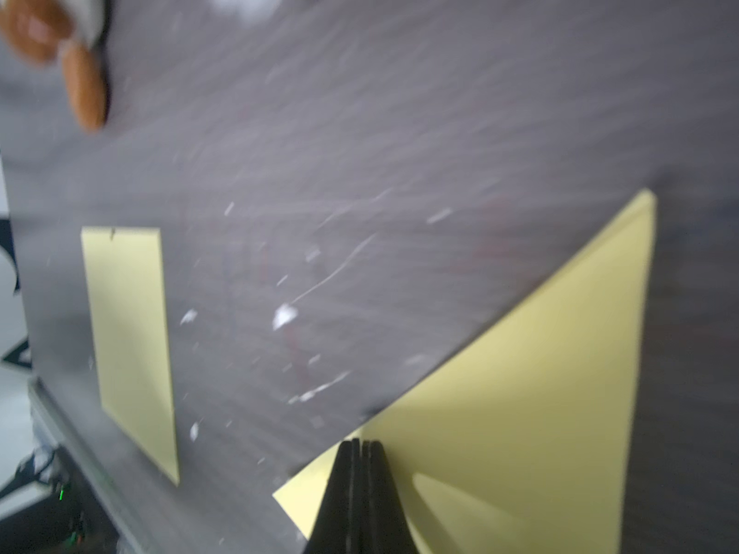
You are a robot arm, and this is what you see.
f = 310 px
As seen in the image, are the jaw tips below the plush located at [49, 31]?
yes
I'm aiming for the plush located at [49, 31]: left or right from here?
left
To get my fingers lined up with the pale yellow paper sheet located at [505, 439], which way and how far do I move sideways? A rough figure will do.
3 centimeters to the right
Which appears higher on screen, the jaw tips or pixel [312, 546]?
the jaw tips
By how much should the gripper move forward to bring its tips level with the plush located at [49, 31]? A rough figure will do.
13 centimeters
